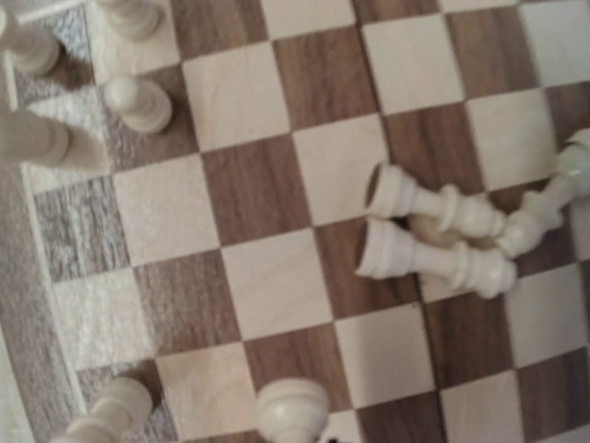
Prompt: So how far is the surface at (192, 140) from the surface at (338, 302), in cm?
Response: 6.9

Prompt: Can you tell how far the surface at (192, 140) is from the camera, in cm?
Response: 14.6

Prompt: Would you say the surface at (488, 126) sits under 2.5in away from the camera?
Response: No

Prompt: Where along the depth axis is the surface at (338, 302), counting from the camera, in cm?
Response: 14.7

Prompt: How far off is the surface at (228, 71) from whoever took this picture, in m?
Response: 0.146

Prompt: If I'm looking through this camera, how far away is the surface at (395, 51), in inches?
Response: 5.7

